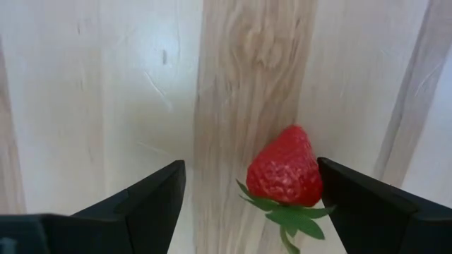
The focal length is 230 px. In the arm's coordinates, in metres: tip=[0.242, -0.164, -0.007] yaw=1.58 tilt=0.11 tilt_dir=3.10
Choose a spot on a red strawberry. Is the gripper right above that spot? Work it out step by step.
Red strawberry: at (284, 169)
Spot straight below the gripper: (249, 169)
Error right in the image: about 0.012 m
Error up in the image: about 0.009 m
Image right, in the arm's axes = (cos(yaw), sin(yaw)) = (cos(1.58), sin(1.58)) = (-0.009, 1.000)
Image up, in the arm's axes = (-sin(yaw), cos(yaw)) = (-1.000, -0.009)
Move = error right * image right + error up * image up = 0.012 * (-0.009, 1.000) + 0.009 * (-1.000, -0.009) = (-0.009, 0.012) m
Goal = tip + move = (0.242, -0.164) + (-0.009, 0.012) = (0.233, -0.152) m
Length of the move = sqrt((-0.009)^2 + 0.012^2) = 0.015 m
Lined up (within 0.02 m)? 0.015 < 0.02, so yes
